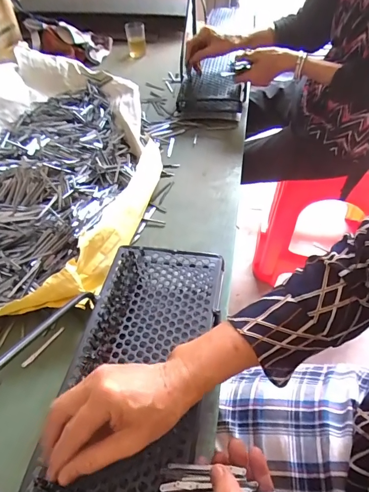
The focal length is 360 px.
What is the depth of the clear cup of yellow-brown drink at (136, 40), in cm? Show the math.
Endpoints: (133, 21), (138, 58)
True size ≈ 12.1 cm
Size in pixels = √((138 - 133)² + (58 - 21)²) = 37 px
Depth = focal length · true size / size in pixels = 360 · 12.1 / 37 = 117.7 cm
